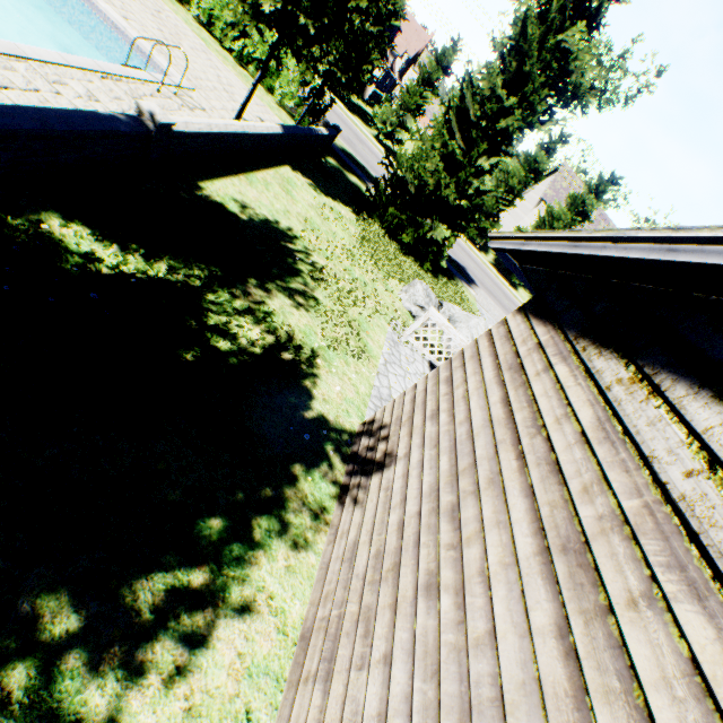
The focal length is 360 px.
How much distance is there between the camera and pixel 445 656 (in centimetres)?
237

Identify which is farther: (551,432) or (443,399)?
(443,399)

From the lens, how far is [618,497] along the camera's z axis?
2.20 meters

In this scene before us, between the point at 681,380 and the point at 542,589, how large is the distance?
1628mm

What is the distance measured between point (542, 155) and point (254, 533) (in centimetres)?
3533

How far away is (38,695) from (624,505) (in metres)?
3.94

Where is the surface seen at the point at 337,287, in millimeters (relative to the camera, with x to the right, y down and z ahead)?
(-605, -1844, 9008)

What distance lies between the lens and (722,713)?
1.38 meters

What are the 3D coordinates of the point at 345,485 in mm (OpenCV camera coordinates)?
(-235, 1774, 5184)

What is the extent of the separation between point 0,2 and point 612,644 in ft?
53.2

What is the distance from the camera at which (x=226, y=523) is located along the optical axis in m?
3.86

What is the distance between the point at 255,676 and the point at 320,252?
8.46 meters

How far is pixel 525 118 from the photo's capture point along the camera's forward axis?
11984 mm

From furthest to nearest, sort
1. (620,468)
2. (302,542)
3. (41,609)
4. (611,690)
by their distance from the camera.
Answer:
(302,542) → (41,609) → (620,468) → (611,690)

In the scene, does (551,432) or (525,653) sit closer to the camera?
(525,653)

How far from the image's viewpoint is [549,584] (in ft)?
7.13

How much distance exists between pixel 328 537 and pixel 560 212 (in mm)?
35383

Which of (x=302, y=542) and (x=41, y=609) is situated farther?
(x=302, y=542)

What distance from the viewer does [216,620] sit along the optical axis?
3291 mm

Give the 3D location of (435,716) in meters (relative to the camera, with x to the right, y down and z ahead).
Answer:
(0.44, 2.13, 2.17)

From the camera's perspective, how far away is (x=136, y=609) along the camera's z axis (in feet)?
9.73

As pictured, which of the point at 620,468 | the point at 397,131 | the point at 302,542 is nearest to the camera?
the point at 620,468

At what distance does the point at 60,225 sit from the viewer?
15.1 ft
